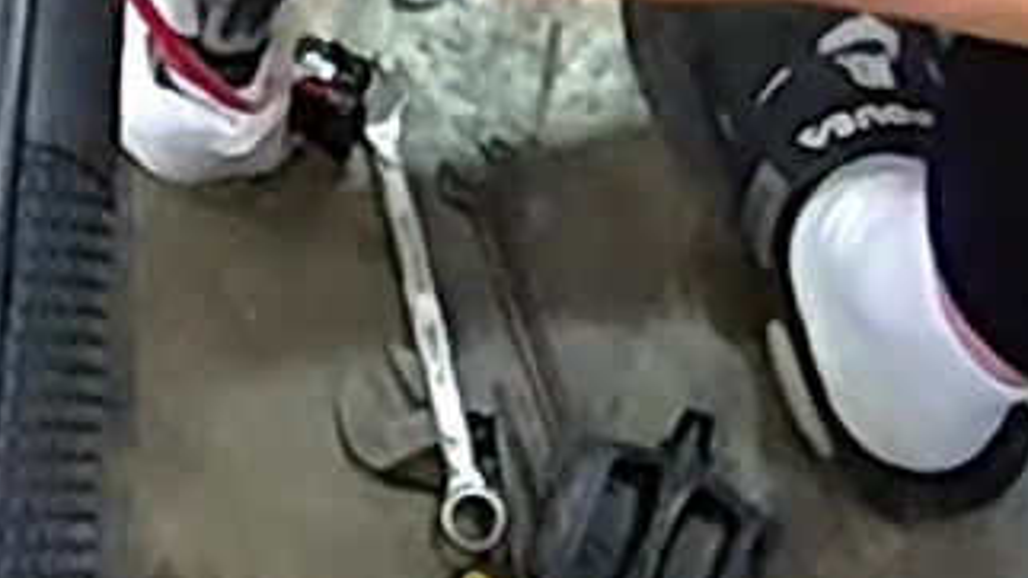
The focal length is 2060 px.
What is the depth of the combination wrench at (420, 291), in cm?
87.0
